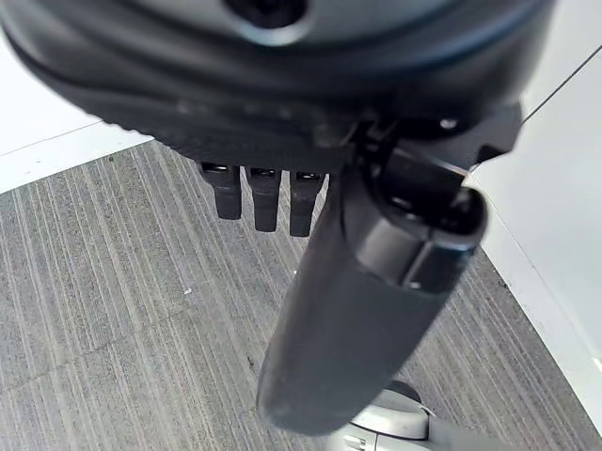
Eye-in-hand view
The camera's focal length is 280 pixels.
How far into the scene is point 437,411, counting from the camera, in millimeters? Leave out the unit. 538
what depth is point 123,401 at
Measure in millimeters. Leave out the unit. 532
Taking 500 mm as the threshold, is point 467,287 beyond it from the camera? Yes.
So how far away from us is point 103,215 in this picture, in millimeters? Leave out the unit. 632
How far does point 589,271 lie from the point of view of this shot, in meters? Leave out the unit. 0.470
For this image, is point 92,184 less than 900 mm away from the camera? Yes.
